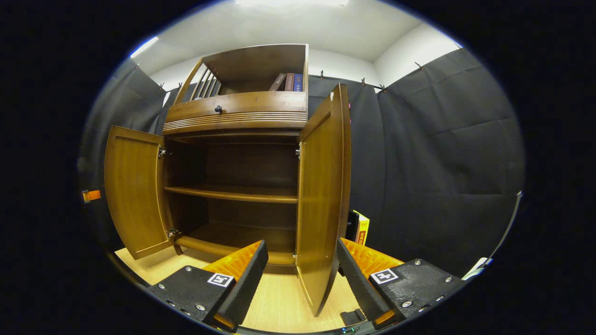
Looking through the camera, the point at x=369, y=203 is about 0.999 meters away.
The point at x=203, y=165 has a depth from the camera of 0.786 meters.
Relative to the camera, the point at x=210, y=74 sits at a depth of 0.695 meters.
